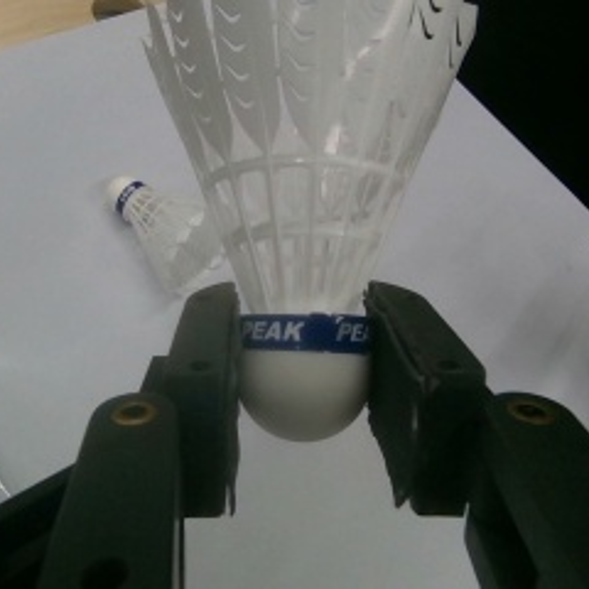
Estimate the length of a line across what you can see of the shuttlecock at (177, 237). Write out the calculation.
Physical span ~ 6.9 cm
Edges: (140, 181), (203, 275)
Span in the image = sqrt((203 - 140)**2 + (275 - 181)**2) = 113 px
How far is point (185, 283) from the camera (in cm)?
33.1
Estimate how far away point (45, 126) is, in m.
0.350
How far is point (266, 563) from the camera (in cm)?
28.5
